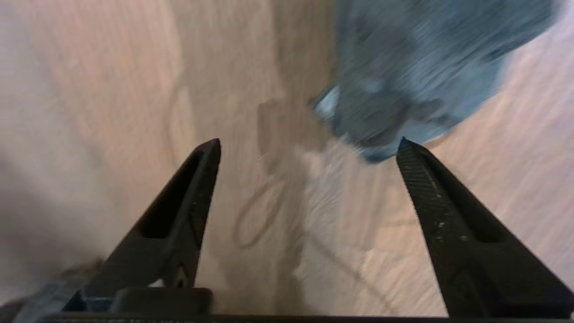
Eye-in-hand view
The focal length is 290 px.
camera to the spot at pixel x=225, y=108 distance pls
approximately 22.1 centimeters
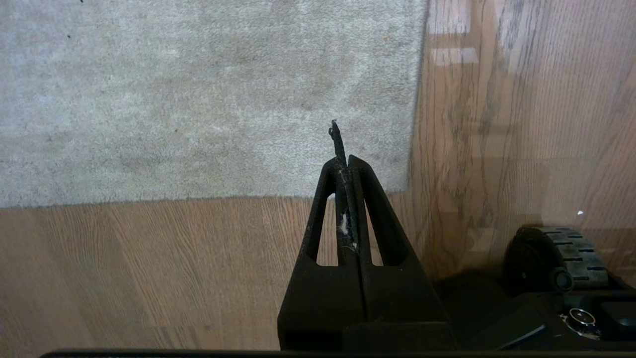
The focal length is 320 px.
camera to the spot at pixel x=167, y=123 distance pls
approximately 45.1 centimeters
